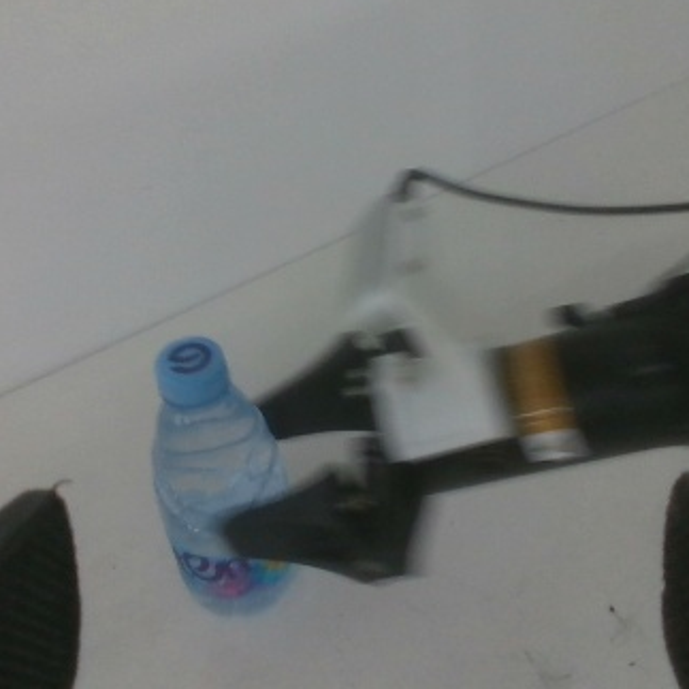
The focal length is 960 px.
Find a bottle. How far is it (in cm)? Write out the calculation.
Pixel: (214, 481)
Opposite edges: (154, 477), (284, 474)
Apparent size = √((284 − 154)² + (477 − 474)²) = 130 px
Actual size ≈ 6.1 cm
Distance from the camera = focal length × actual size ÷ apparent size = 960 × 6.1 ÷ 130 = 45.0 cm
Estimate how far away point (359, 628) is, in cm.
50.2
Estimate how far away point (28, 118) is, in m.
0.575
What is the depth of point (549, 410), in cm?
37.7
